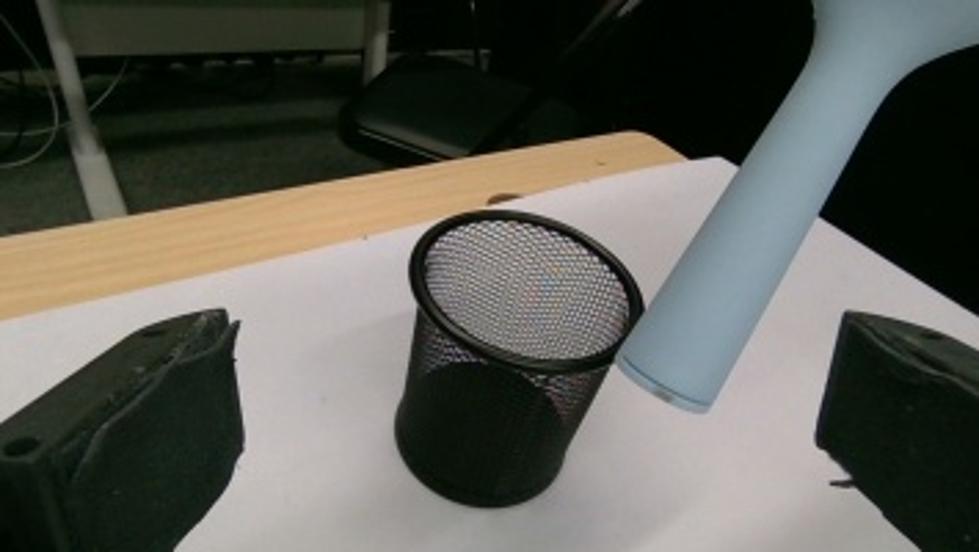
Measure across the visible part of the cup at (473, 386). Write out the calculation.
True size ≈ 12.7 cm
Edge pixels: (424, 482), (558, 222)
Size in the image = √((558 - 424)² + (482 - 222)²) = 292 px
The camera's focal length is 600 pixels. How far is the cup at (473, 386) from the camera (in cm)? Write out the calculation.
Depth = focal length × true size / size in the image = 600 × 12.7 / 292 = 26.1 cm
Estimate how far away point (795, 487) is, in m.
0.308
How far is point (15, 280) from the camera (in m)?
0.331
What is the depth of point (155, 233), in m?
0.384
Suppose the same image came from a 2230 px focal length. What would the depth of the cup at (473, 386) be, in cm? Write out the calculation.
Depth = focal length × true size / size in the image = 2230 × 12.7 / 292 = 97.0 cm
